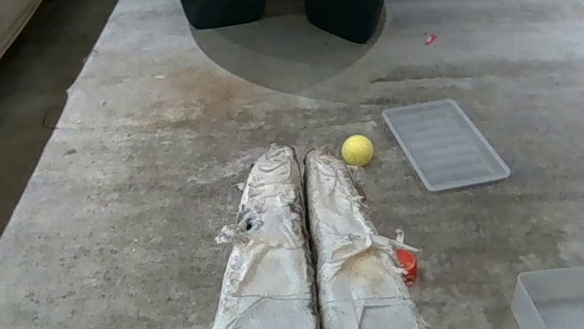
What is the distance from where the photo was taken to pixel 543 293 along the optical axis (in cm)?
81.6

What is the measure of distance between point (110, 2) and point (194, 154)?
0.892 metres

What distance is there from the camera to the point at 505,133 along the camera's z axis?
1.126 meters

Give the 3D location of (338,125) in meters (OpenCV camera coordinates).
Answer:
(0.105, -0.089, 1.159)

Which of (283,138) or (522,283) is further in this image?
(283,138)

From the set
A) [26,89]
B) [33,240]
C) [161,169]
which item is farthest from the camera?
[26,89]

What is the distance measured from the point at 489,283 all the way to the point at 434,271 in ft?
0.302

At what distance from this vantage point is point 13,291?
2.730 ft

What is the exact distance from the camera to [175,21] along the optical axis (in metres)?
1.562

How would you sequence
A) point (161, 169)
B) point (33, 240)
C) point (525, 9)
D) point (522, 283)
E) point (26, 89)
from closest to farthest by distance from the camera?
point (522, 283), point (33, 240), point (161, 169), point (26, 89), point (525, 9)

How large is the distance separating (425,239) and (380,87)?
19.22 inches

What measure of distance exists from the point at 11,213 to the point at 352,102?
81.2cm

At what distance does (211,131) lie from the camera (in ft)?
3.772

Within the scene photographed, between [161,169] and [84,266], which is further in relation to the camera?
[161,169]

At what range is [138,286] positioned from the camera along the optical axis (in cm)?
83.9

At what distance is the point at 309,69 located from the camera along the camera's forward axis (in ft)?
4.373

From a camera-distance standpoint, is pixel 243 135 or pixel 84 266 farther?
pixel 243 135

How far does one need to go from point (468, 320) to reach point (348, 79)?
0.707m

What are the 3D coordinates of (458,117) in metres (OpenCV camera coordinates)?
(0.382, -0.106, 1.164)

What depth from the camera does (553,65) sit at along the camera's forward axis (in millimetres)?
1327

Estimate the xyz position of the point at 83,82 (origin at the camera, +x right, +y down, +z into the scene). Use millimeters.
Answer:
(-573, -225, 1316)

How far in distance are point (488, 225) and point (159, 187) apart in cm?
65.8

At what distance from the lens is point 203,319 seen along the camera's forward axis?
2.599ft
